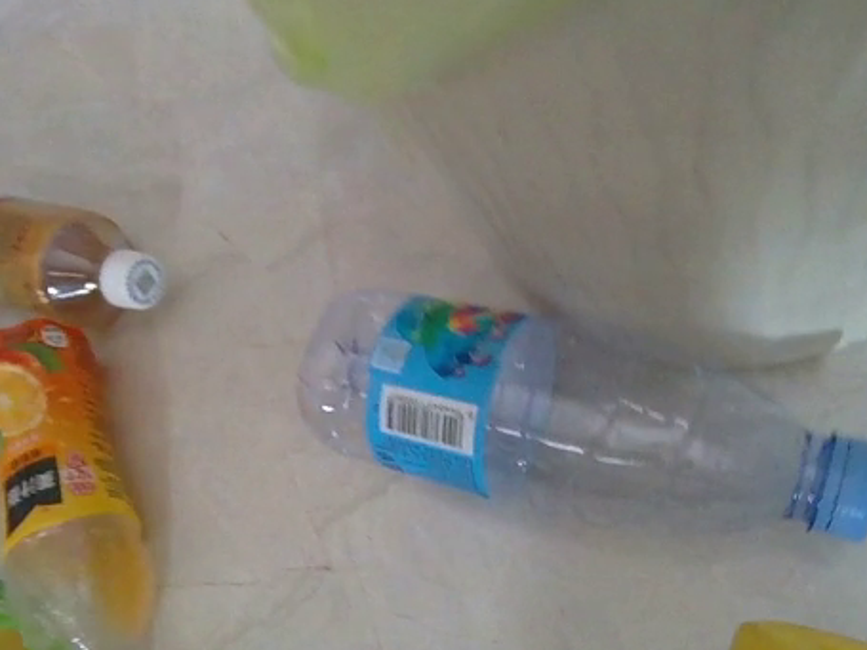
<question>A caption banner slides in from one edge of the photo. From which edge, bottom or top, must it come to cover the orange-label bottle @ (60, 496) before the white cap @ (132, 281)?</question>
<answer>bottom</answer>
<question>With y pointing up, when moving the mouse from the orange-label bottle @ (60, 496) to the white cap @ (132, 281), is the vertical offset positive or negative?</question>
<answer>positive</answer>
